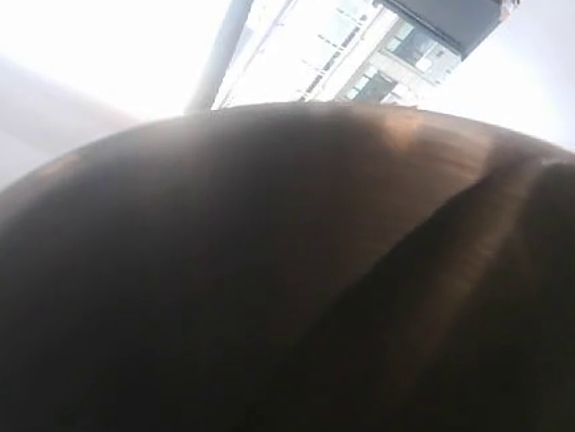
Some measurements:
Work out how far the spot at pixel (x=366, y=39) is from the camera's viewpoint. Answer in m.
Roughly 2.22 m.
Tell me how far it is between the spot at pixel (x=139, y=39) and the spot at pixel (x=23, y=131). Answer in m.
Roughly 0.92 m.
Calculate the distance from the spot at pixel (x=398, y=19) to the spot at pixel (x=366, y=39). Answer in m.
Roughly 0.13 m.
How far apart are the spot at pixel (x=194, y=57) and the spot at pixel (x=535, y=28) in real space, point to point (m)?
Roughly 0.99 m.
